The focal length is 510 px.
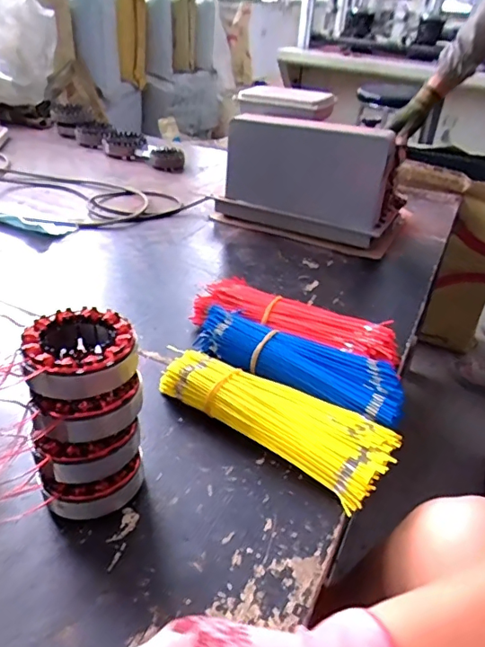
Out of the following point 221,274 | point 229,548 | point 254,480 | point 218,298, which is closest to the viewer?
point 229,548

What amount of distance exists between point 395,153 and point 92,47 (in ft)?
4.803

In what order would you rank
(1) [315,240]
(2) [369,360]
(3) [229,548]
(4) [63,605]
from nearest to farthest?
(4) [63,605] → (3) [229,548] → (2) [369,360] → (1) [315,240]

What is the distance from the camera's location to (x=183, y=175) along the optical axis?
1247 mm

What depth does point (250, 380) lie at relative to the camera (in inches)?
21.08

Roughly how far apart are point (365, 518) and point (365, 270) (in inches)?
21.45

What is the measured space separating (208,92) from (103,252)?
7.056 ft

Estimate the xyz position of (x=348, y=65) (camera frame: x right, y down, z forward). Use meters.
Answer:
(0.526, -1.288, 2.530)

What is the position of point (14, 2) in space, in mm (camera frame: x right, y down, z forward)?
(-687, -969, 1530)

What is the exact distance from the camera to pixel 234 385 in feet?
1.705

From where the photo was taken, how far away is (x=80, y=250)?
87.7cm

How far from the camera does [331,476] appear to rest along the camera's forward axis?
458mm

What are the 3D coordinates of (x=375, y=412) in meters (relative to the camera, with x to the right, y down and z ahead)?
(0.135, 0.090, 0.513)

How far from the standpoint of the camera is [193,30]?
95.85 inches

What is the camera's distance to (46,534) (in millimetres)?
421

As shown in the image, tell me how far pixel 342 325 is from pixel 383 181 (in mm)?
374

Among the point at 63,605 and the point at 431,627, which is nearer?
the point at 431,627

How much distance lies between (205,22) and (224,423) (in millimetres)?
2594

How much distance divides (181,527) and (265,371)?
0.631 feet

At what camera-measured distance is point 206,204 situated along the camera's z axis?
104.8 cm

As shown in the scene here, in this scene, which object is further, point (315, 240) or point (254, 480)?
point (315, 240)

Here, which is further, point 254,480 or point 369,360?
point 369,360

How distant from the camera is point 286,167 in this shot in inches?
35.69
